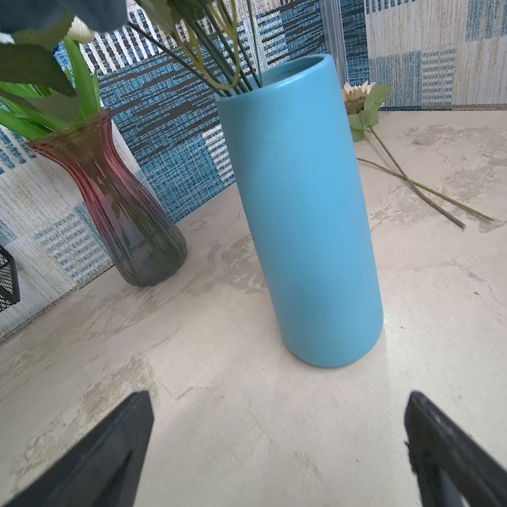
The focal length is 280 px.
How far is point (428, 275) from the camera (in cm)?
29.7
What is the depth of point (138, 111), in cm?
50.8
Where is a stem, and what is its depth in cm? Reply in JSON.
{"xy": [407, 180], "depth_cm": 43.1}
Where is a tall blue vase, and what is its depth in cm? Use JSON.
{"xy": [287, 131], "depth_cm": 14.7}
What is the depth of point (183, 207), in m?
0.606
